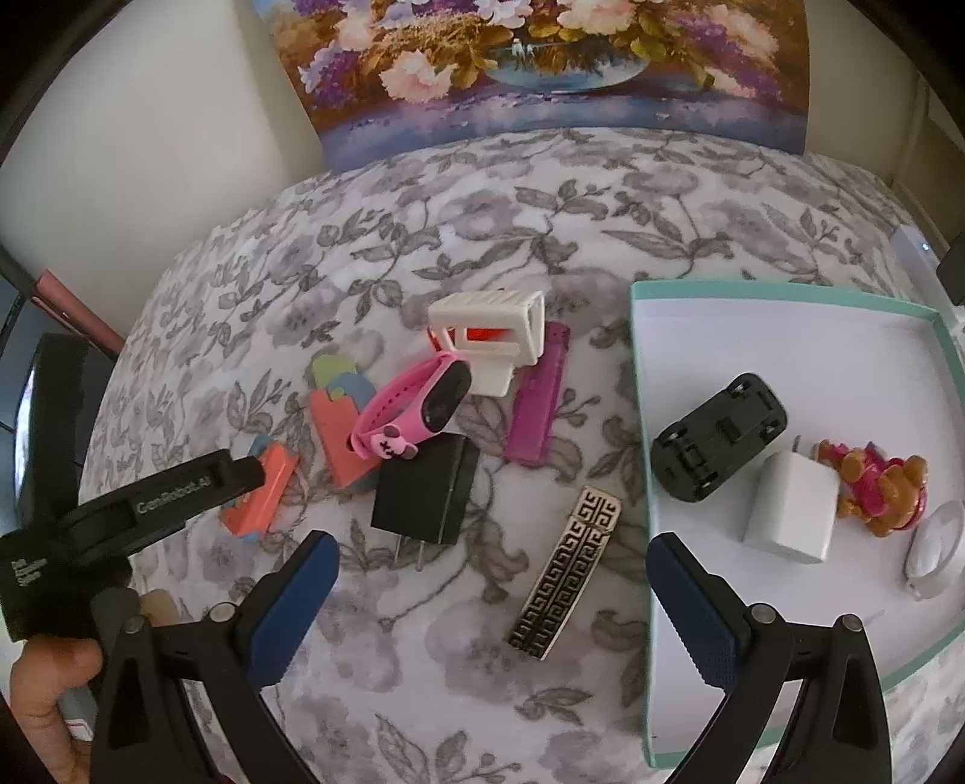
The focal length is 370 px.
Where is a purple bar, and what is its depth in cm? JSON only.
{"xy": [537, 404], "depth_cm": 18.6}
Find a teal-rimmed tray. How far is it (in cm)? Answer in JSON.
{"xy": [784, 293], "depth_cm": 15.4}
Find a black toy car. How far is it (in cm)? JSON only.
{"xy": [721, 447], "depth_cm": 13.8}
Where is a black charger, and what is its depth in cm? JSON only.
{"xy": [426, 498], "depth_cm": 16.3}
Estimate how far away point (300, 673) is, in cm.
16.6
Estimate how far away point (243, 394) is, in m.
0.260
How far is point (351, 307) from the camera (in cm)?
25.9
